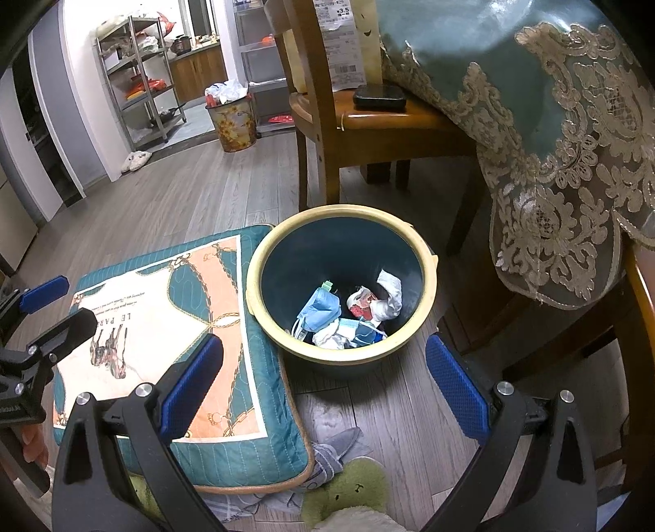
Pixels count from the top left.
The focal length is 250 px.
<question>Now determine: the spot at pixel column 326, row 292 or the spot at pixel column 313, row 100, which is farther from the camera? Answer in a sentence.</question>
<answer>Of the spot at pixel column 326, row 292 and the spot at pixel column 313, row 100, the more remote from the camera is the spot at pixel column 326, row 292.</answer>
<question>How much depth separates the spot at pixel column 151, row 236 from the spot at pixel column 238, row 71? Measure in m. Answer in a sentence.</question>
<answer>Relative to the spot at pixel column 151, row 236, the spot at pixel column 238, row 71 is further back by 0.205 m.</answer>
<question>Would you say the spot at pixel column 151, row 237 lies more than 2 m from where the camera is? Return a boolean.</question>
<answer>false</answer>
<question>0.7 m — is the spot at pixel column 304, row 365 closer than that to the camera? Return a boolean.</question>
<answer>true</answer>
<question>Is the spot at pixel column 274, row 154 at less than 0.6 m from the camera? Return a boolean.</question>
<answer>false</answer>
